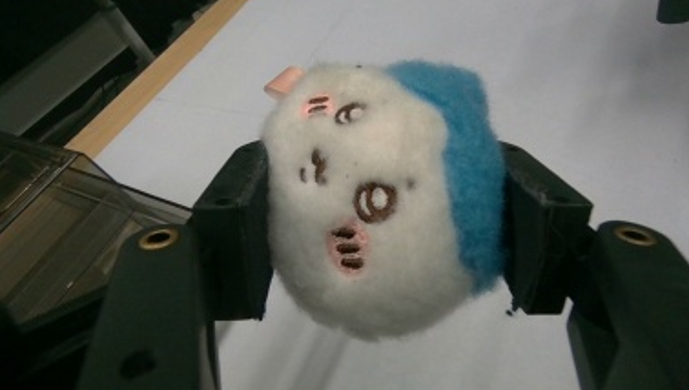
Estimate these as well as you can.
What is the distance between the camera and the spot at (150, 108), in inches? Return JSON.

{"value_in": 15.8}

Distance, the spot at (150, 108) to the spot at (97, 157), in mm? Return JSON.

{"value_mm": 69}

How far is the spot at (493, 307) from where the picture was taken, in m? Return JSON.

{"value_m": 0.198}

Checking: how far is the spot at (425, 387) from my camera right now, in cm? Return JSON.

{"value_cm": 18.6}

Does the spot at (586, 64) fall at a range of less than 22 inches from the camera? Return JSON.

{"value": true}

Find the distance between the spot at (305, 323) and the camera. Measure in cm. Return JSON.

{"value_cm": 22.1}

